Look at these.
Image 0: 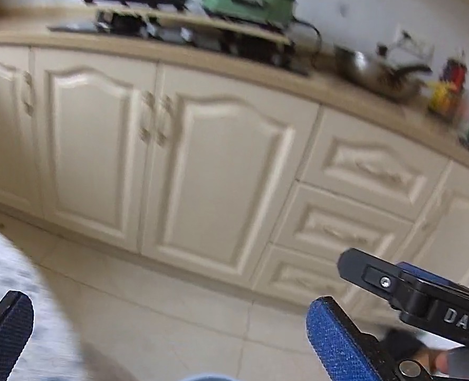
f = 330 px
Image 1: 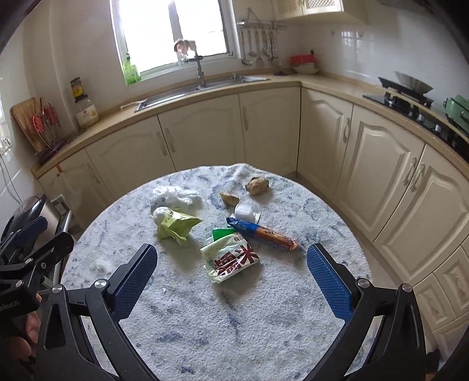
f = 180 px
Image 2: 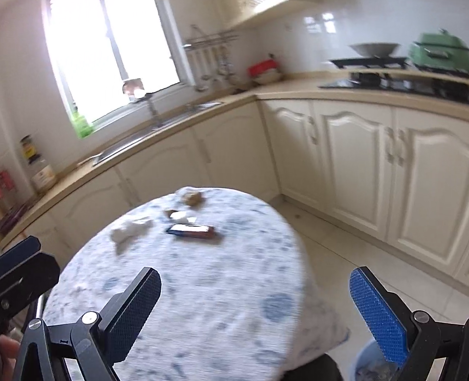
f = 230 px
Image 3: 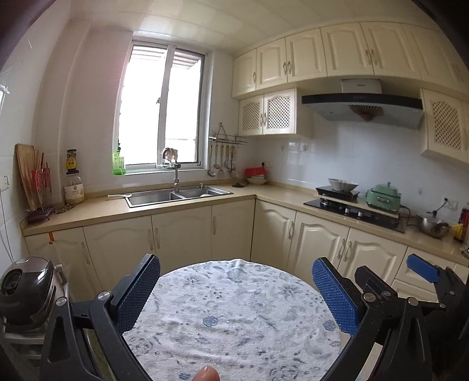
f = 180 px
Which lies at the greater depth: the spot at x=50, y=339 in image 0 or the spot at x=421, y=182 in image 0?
The spot at x=421, y=182 in image 0
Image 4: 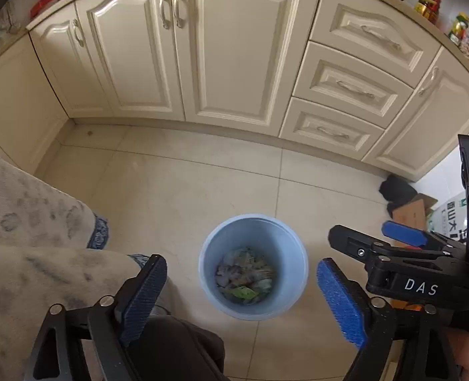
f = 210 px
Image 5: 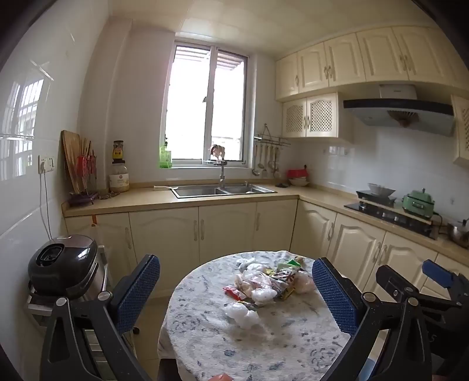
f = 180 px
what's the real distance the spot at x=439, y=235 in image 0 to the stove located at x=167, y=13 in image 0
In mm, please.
1038 mm
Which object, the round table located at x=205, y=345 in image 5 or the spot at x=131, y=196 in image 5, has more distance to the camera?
The spot at x=131, y=196 in image 5
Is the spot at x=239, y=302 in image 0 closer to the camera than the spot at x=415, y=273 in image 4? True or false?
False
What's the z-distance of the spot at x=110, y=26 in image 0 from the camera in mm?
924 mm
